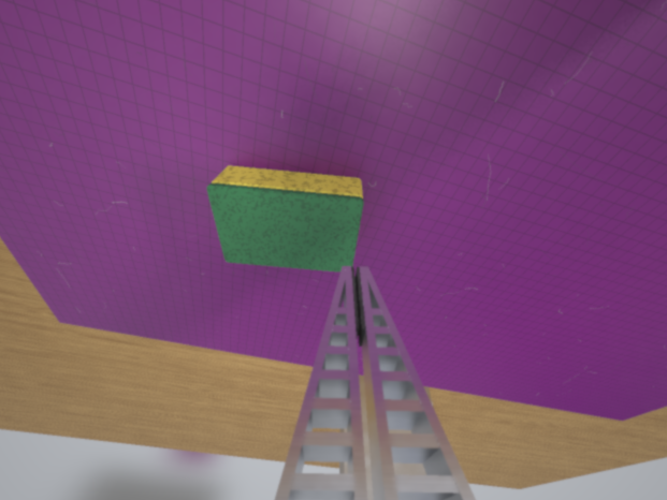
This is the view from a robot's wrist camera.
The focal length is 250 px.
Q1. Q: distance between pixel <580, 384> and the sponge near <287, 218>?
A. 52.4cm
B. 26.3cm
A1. A

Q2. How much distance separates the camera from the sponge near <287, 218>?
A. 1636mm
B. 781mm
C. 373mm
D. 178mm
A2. D

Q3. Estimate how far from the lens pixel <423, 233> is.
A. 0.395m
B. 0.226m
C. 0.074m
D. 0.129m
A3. B

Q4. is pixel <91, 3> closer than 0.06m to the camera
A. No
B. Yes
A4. A

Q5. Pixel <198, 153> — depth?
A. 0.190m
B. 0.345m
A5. A

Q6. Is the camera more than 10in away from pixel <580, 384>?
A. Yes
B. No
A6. A

